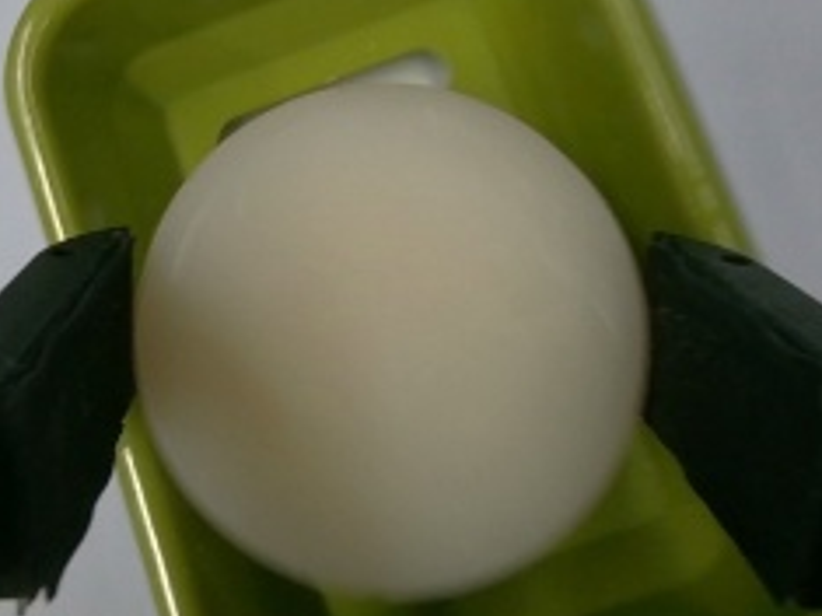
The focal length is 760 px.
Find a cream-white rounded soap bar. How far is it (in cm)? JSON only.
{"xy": [390, 309], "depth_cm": 7.2}
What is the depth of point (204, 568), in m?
0.105
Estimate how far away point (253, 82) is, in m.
0.137
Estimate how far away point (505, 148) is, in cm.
7.4
